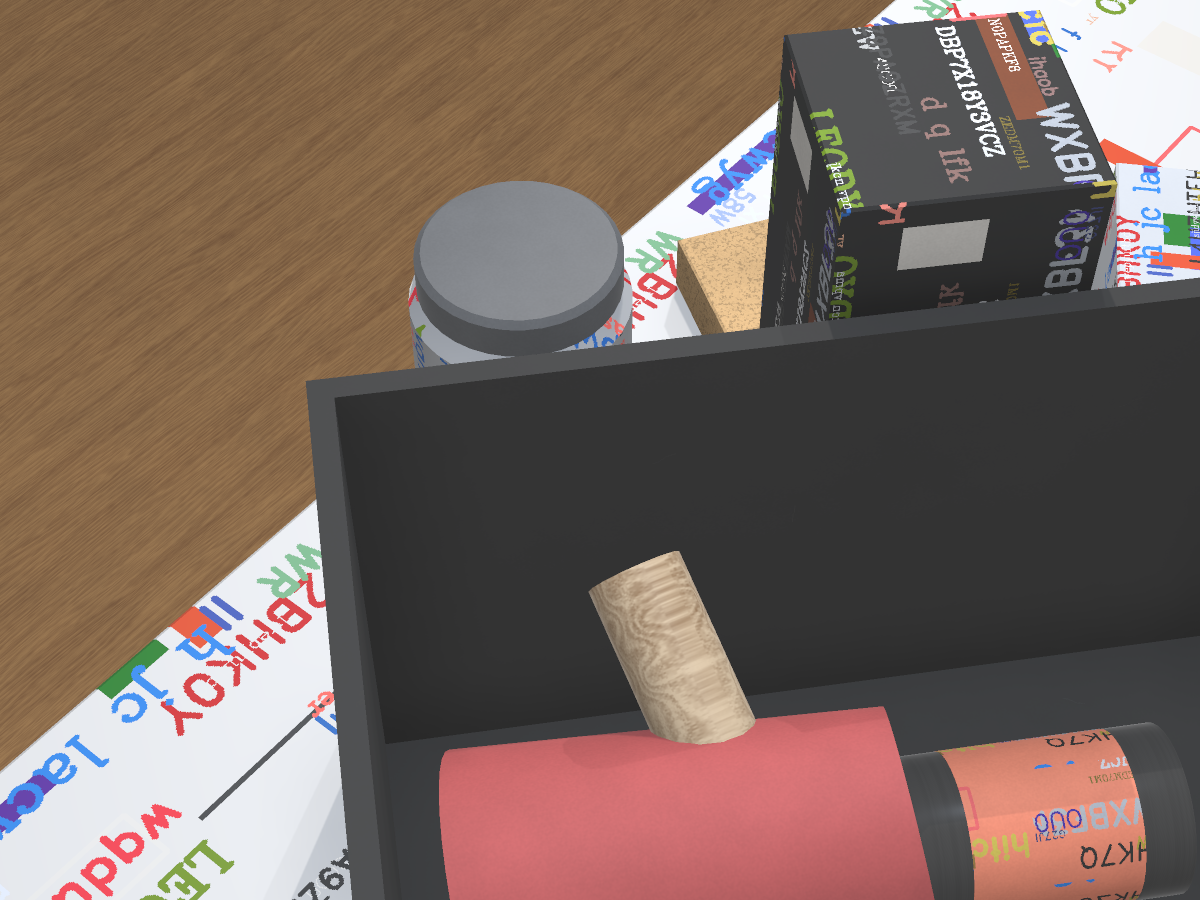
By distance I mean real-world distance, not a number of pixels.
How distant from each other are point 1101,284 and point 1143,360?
0.17m

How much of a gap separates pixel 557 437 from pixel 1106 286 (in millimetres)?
256

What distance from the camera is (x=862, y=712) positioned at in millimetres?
519

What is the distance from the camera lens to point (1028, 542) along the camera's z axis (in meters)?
0.64

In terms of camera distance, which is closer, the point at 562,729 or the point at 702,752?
the point at 702,752

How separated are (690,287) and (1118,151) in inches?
7.80

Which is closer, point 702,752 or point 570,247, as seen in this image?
point 702,752

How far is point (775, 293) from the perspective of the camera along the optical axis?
0.65 m

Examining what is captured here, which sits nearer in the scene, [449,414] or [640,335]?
[449,414]

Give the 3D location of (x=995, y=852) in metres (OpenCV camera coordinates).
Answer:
(0.112, 0.114, 0.596)

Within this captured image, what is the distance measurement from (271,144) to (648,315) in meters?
1.47

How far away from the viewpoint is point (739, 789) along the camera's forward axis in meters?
0.50

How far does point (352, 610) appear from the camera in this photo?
50.0cm

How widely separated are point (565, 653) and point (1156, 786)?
0.586 feet

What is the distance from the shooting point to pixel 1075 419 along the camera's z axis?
59.8 cm

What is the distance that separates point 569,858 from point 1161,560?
256 mm

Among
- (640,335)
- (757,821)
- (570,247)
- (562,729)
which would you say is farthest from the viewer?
(640,335)

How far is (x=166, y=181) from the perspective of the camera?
2164 millimetres

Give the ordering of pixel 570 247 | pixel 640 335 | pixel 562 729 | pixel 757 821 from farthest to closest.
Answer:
pixel 640 335 > pixel 562 729 > pixel 570 247 > pixel 757 821

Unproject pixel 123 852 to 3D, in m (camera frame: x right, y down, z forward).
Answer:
(-0.147, 0.124, 0.651)

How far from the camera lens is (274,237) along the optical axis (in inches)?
83.15

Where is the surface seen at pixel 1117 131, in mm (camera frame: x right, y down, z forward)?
(212, -130, 863)

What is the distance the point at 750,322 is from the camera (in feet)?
2.50
